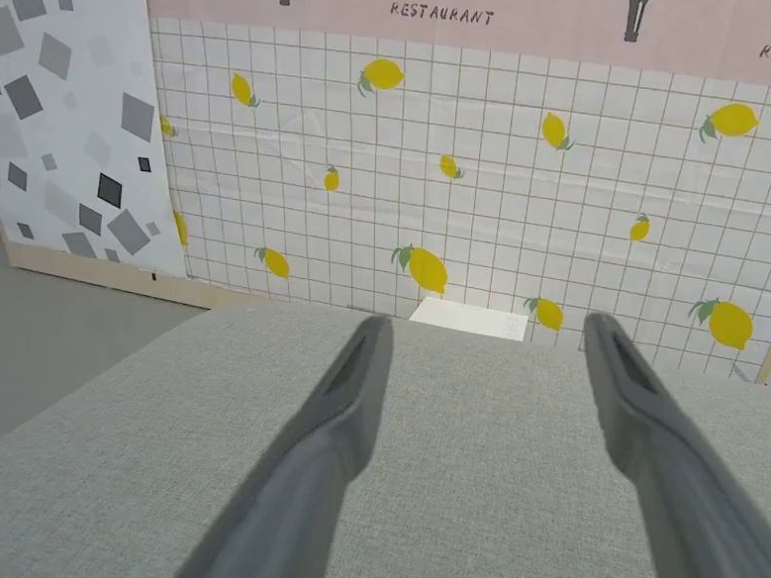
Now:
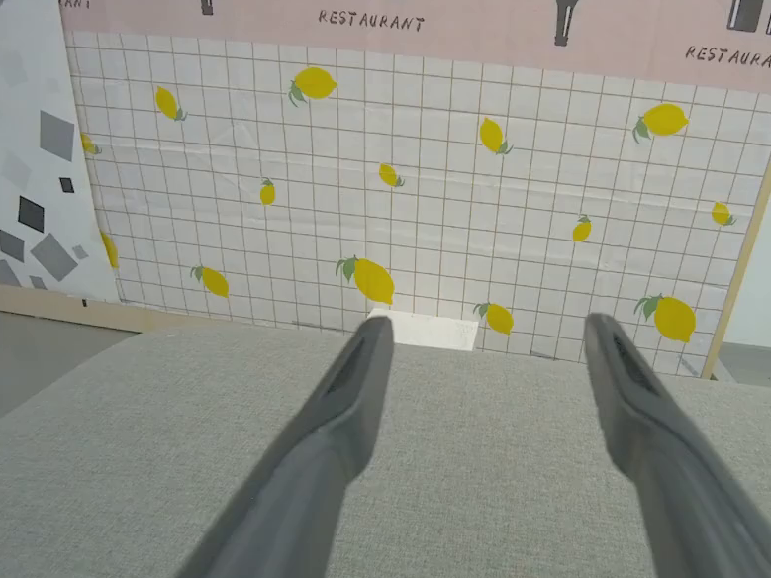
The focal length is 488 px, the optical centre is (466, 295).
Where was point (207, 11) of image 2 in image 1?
[284, 1]
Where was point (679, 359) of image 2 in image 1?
[732, 366]
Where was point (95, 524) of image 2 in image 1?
[193, 476]
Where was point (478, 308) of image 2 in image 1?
[529, 302]
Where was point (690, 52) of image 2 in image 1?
[764, 52]
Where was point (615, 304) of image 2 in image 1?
[668, 306]
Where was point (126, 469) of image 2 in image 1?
[217, 429]
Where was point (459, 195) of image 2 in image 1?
[518, 189]
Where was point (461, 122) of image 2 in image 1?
[524, 116]
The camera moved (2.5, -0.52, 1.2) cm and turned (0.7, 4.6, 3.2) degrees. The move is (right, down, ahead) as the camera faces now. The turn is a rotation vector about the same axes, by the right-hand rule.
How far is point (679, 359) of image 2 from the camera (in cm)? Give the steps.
Same point in image 1: (732, 366)
Lens distortion: small
Corrected for the turn = (732, 366) rotated by (-0.7, -4.6, -3.2) degrees = (687, 356)
Disparity in x = 687 - 679 = 8 px, too small to triangulate
Depth ≈ 96.8 cm
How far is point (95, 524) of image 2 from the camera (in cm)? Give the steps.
Same point in image 1: (193, 476)
Lens distortion: too large to triangulate
Depth ≈ 25.8 cm
